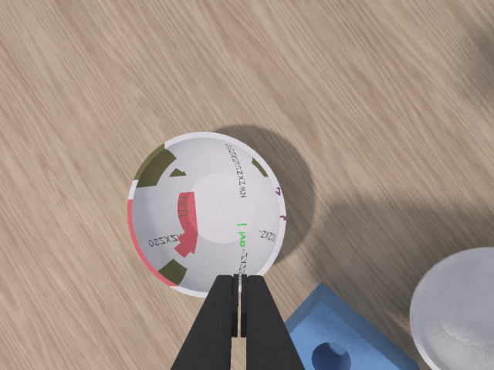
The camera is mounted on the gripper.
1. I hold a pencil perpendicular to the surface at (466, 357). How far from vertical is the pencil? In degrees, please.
39
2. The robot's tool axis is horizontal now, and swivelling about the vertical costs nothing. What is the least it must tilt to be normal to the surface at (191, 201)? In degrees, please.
89
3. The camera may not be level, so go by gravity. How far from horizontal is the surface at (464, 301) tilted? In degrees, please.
0
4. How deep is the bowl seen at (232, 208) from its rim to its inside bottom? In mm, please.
36
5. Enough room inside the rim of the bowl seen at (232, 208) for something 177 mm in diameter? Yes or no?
no
